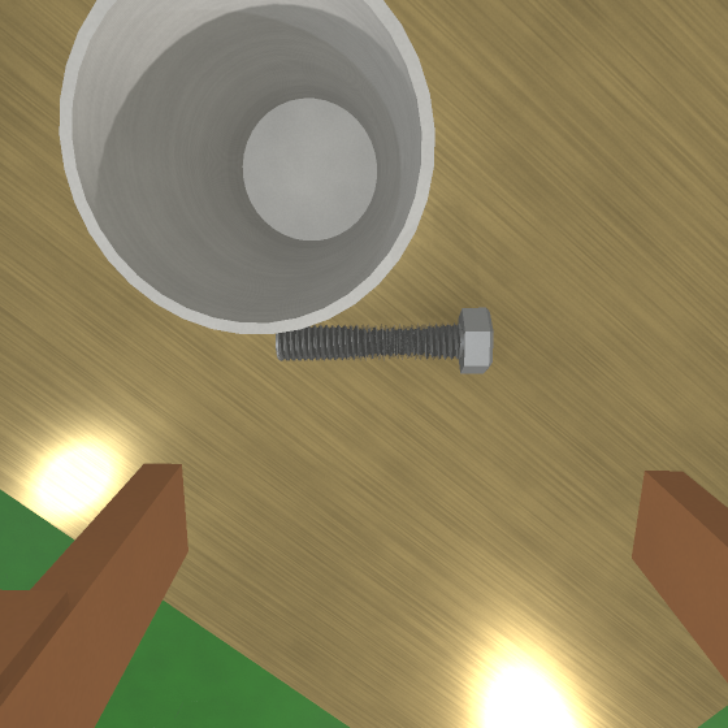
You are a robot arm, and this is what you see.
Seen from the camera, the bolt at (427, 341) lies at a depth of 9.3in.
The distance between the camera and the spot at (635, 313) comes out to 9.7in.
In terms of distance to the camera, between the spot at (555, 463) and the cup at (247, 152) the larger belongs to the spot at (555, 463).
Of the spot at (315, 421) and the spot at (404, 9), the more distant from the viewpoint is the spot at (315, 421).
